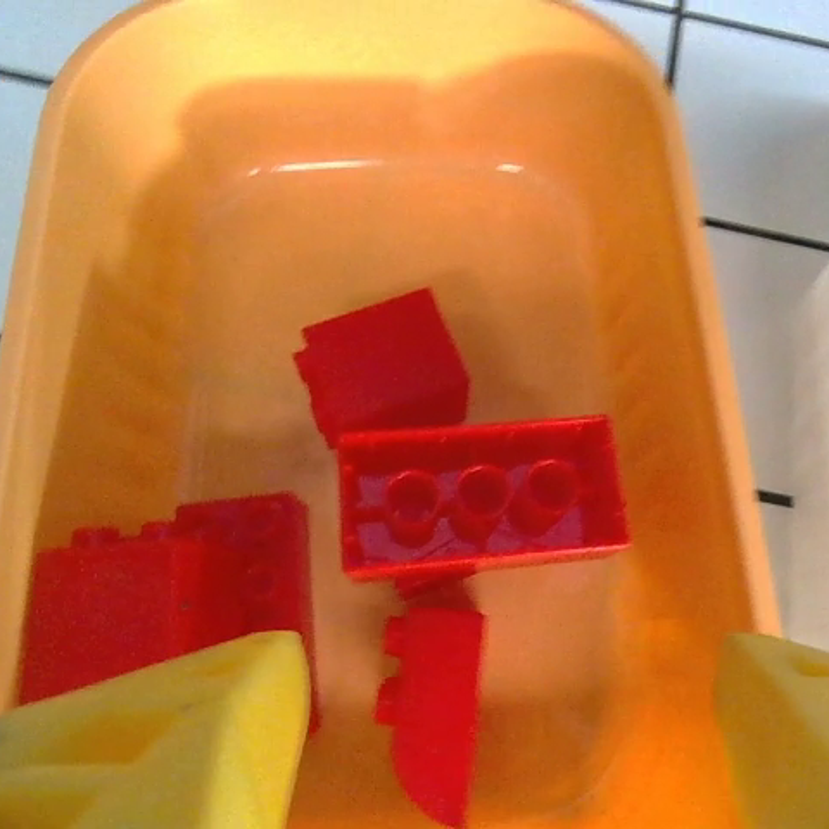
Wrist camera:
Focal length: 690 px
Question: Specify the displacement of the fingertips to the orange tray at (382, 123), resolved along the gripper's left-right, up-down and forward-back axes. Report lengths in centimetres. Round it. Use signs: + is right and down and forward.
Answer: (-4, -6, 18)

